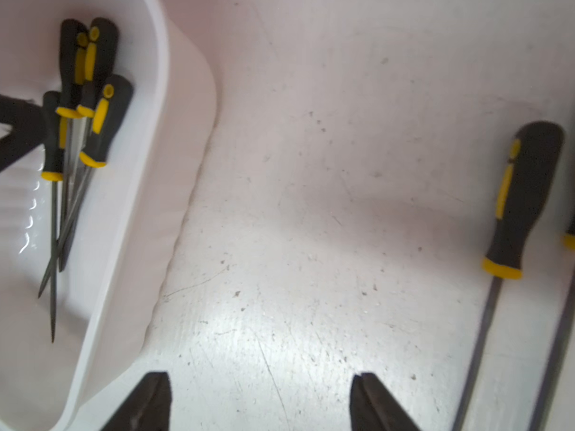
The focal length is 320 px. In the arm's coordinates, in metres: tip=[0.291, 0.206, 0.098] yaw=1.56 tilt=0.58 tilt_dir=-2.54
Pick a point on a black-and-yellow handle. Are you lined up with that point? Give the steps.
Black-and-yellow handle: pixel (535, 148)
Where the gripper would land: (327, 308)
Offset right in the picture ≈ 0.089 m
Offset up in the picture ≈ 0.075 m
Picture right, in the arm's axes = (cos(yaw), sin(yaw)) = (cos(1.56), sin(1.56)) = (0.011, 1.000)
Picture up, in the arm's axes = (-sin(yaw), cos(yaw)) = (-1.000, 0.011)
Move = offset right · picture right + offset up · picture up = 0.089 · (0.011, 1.000) + 0.075 · (-1.000, 0.011) = (-0.074, 0.090) m
Target = tip + move = (0.291, 0.206) + (-0.074, 0.090) = (0.217, 0.296) m
Distance to move = √((-0.074)² + 0.090²) = 0.117 m
Lined up (within 0.02 m)? 0.117 ≥ 0.02, so no
